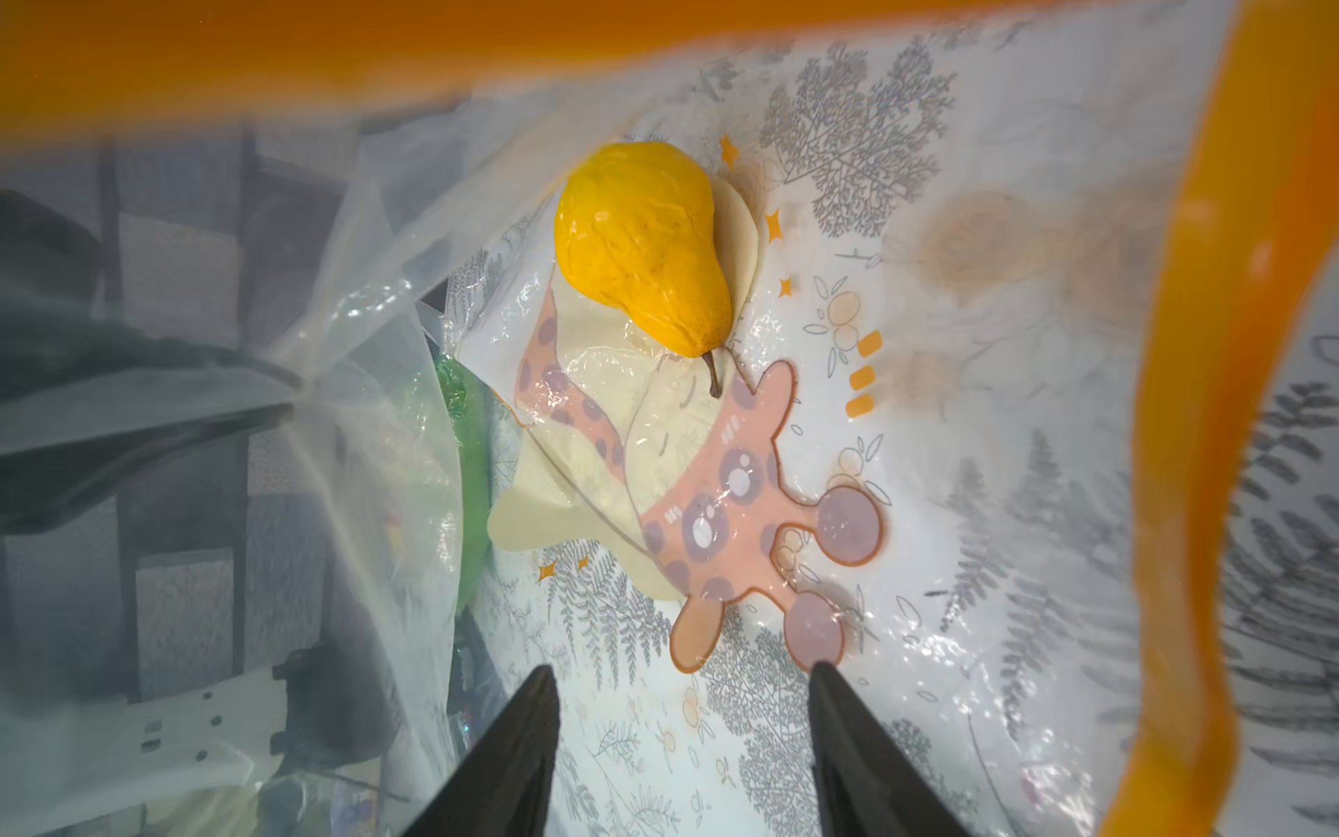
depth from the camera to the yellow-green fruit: 7 in.
